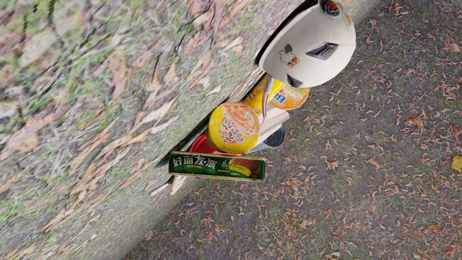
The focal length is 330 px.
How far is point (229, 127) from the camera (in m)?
0.832
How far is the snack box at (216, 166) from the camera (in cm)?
85.7
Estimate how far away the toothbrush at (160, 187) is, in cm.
118.4
